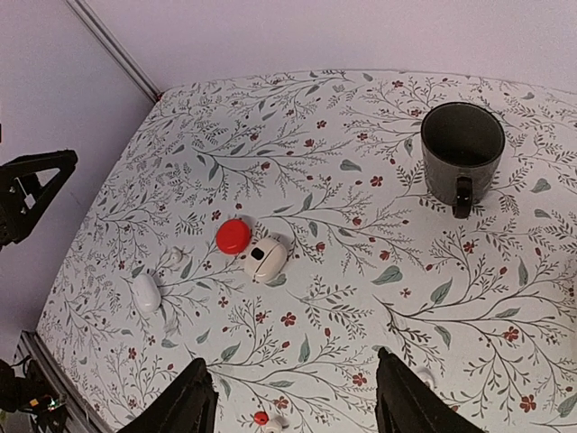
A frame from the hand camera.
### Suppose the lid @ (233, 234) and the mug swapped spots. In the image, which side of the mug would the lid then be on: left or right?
Right.

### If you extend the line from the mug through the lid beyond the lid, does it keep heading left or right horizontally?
Left.

